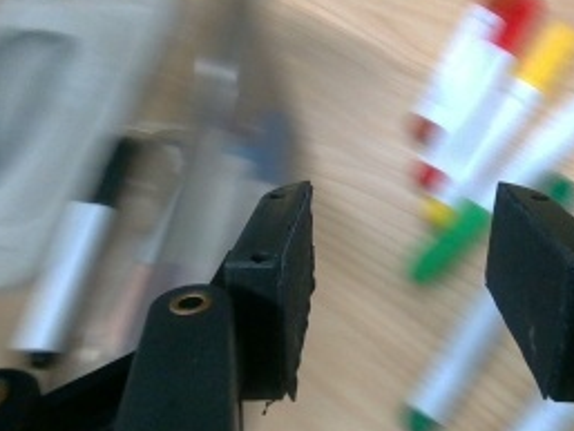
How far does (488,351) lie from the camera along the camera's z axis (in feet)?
0.688

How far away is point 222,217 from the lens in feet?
0.853

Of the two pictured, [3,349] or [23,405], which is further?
[3,349]

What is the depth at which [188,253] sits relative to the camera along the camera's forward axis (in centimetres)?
26.4

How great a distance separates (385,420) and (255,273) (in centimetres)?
16.9

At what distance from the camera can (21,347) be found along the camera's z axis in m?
0.275

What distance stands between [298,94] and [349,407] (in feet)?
0.595

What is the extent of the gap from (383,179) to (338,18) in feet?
0.409

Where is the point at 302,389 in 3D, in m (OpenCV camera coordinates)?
(0.008, 0.082, 0.231)

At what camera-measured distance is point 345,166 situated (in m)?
0.270

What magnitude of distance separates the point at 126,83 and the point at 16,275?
0.139 metres

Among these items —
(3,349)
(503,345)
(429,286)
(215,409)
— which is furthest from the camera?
(3,349)

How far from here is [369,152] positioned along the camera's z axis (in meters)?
0.268

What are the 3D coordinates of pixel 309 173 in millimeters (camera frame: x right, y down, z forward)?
(13, -24, 276)

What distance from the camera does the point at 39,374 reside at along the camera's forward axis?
10.69 inches

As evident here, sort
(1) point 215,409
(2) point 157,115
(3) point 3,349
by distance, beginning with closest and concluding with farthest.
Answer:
(1) point 215,409
(3) point 3,349
(2) point 157,115

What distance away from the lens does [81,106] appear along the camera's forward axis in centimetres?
34.9

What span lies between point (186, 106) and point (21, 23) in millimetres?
184

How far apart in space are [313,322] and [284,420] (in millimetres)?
46

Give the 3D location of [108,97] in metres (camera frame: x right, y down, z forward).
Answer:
(-0.119, -0.081, 0.346)

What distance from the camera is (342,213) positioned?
0.260 meters

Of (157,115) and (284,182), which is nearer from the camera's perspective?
(284,182)
